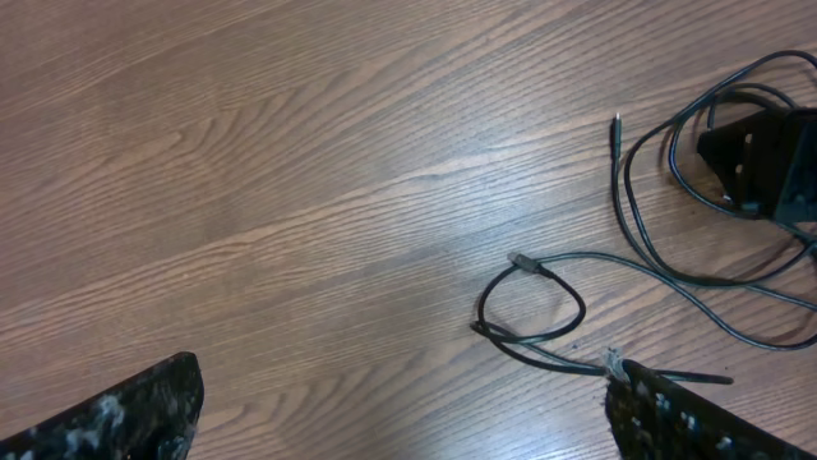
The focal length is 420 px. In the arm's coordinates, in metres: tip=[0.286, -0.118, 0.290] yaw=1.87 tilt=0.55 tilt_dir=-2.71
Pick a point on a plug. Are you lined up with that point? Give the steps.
Plug: at (524, 263)
Going straight down, the gripper lands at: (434, 294)
Offset right in the picture ≈ 0.083 m
Offset up in the picture ≈ 0.030 m
Picture right, in the arm's axes = (cos(yaw), sin(yaw)) = (cos(1.87), sin(1.87)) = (-0.295, 0.956)
Picture up, in the arm's axes = (-sin(yaw), cos(yaw)) = (-0.956, -0.295)
Move = offset right × picture right + offset up × picture up = 0.083 × (-0.295, 0.956) + 0.030 × (-0.956, -0.295) = (-0.053, 0.070) m
Target = tip + move = (0.286, -0.118) + (-0.053, 0.070) = (0.233, -0.048) m
Length of the move = √((-0.053)² + 0.070²) = 0.088 m
Lined up (within 0.02 m)? 0.088 ≥ 0.02, so no
